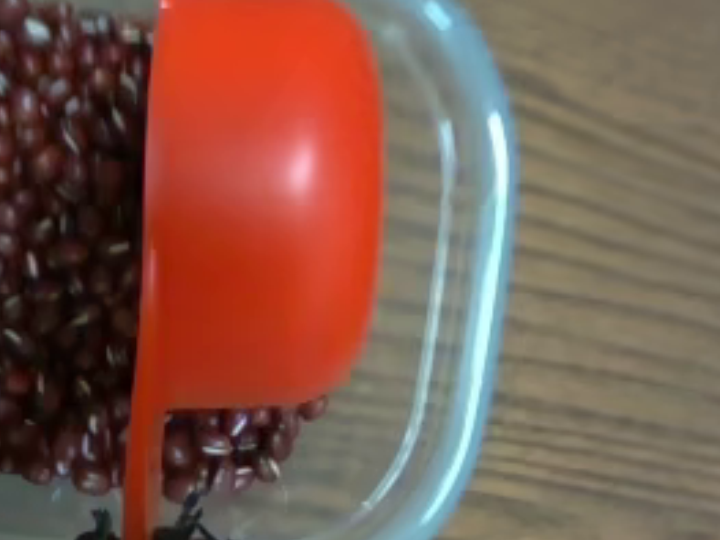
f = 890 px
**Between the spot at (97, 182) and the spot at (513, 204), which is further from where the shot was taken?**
The spot at (513, 204) is further.

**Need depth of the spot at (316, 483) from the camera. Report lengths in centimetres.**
The depth is 22.6 cm.

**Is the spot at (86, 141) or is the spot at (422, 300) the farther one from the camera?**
The spot at (422, 300) is deeper.

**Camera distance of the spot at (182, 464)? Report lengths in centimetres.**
Looks like 16.7 cm.

